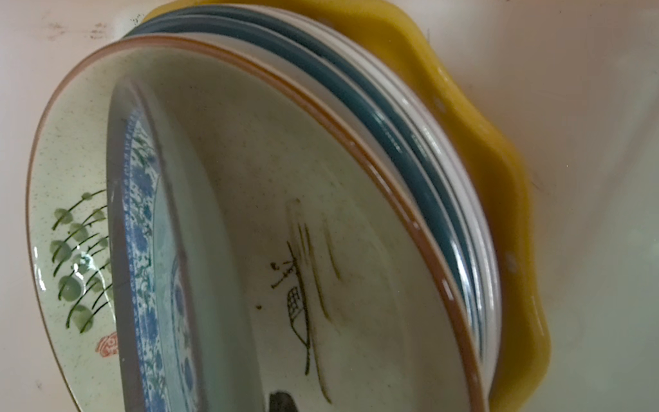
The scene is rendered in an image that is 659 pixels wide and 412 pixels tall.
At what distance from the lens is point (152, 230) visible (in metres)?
0.131

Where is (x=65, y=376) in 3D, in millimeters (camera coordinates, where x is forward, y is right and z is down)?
(175, -115, 70)

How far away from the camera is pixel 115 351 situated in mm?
176

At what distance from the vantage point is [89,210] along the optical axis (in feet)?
0.529

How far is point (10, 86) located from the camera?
166mm

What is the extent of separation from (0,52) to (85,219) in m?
0.078

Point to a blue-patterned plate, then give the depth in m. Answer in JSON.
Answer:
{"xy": [147, 270], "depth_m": 0.139}

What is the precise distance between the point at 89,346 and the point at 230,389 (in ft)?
0.434

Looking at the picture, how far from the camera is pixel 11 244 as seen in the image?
185mm

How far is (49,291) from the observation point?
17.0 centimetres

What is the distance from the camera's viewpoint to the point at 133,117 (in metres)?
0.113

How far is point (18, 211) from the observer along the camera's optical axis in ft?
0.602

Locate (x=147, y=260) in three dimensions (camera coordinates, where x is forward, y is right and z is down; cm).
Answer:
(13.8, -6.1, 1.7)
